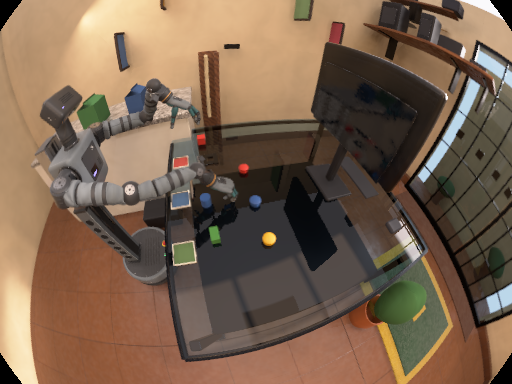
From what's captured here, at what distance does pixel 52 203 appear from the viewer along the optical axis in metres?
1.458

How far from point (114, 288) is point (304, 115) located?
9.628 ft

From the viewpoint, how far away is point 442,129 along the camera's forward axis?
1297 mm

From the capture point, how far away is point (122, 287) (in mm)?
1083

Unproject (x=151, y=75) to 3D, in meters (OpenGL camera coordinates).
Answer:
(-1.063, 1.185, -1.374)

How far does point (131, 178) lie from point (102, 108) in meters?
0.642

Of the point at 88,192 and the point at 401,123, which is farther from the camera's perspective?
the point at 401,123

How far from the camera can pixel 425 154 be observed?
1.724m

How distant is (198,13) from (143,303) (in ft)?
8.350

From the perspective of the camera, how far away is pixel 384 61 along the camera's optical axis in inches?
16.25

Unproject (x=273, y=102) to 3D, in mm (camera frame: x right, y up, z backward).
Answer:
(216, 1104, -2057)

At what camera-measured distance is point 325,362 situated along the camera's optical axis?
83.8cm

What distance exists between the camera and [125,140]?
1.025 meters

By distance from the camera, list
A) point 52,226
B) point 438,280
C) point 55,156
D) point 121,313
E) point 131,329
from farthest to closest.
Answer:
1. point 52,226
2. point 438,280
3. point 121,313
4. point 131,329
5. point 55,156

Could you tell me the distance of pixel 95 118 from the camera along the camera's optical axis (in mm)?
892

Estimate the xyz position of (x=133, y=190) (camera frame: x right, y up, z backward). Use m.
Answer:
(-0.381, 0.005, -0.478)

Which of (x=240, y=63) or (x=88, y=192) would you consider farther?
(x=240, y=63)

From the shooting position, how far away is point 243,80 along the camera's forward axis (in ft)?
5.728

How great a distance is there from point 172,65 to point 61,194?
65.66 inches

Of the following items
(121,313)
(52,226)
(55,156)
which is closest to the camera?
(55,156)

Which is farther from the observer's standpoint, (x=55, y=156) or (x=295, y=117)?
(x=295, y=117)

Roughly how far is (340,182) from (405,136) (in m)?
0.546

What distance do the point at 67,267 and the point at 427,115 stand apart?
2.743 metres
